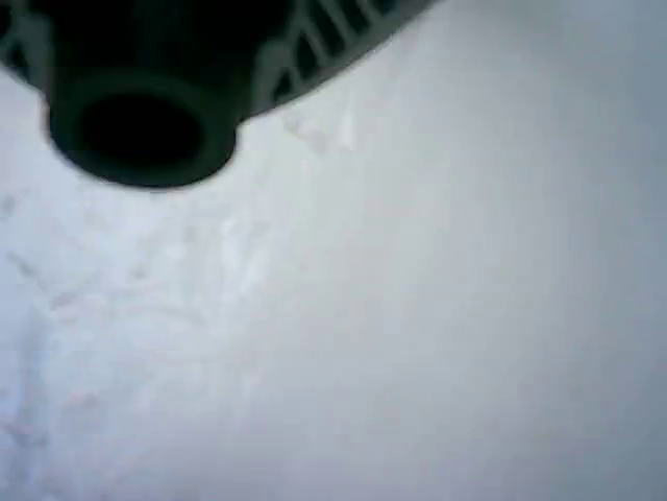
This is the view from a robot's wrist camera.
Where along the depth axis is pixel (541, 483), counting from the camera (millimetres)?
About 266 millimetres.
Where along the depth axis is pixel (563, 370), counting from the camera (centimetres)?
About 23.7 centimetres.
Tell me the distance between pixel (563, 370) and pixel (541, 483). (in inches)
About 3.0 inches.
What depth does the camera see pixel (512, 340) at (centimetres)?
About 23.1 centimetres.
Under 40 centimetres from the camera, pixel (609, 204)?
Yes.
